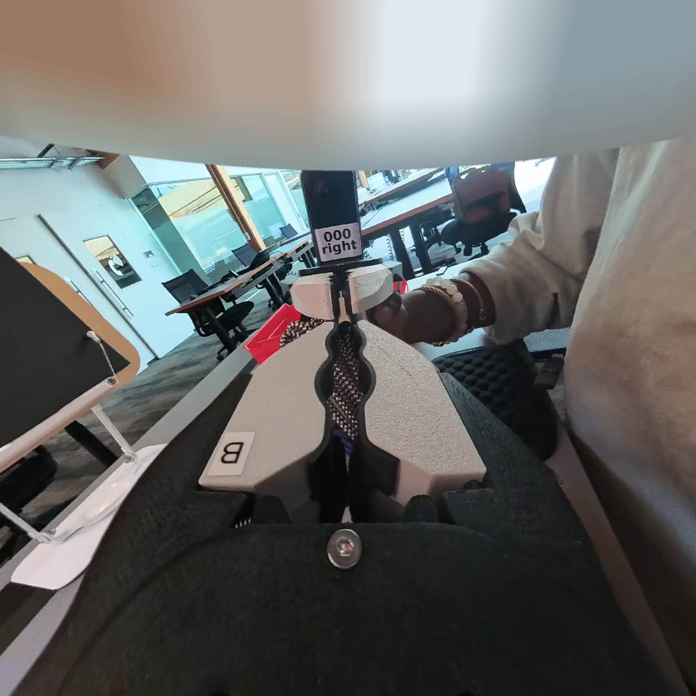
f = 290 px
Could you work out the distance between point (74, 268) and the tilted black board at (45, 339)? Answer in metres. 5.095 metres.
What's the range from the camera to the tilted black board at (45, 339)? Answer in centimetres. 42.6 centimetres.
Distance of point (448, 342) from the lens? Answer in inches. 13.0 inches.
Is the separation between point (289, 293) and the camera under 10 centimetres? No.
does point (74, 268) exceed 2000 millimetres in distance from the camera Yes.
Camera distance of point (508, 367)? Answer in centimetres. 33.2 centimetres.
